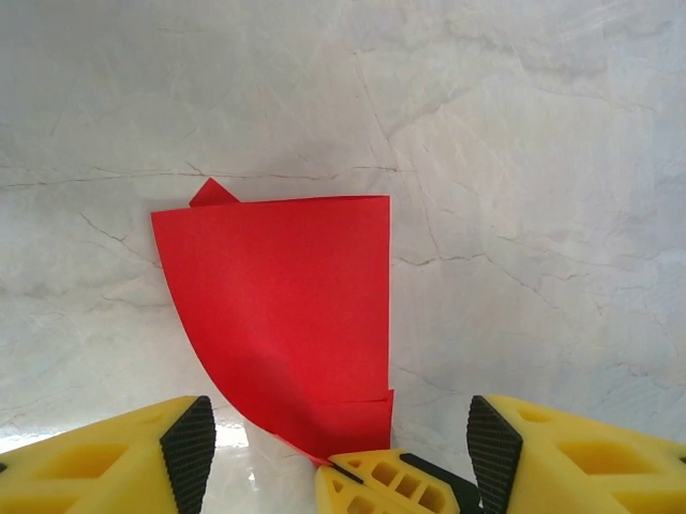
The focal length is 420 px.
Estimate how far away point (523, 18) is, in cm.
24.9
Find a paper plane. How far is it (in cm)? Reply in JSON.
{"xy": [284, 311], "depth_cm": 19.0}
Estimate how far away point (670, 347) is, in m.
0.395
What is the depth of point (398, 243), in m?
0.221
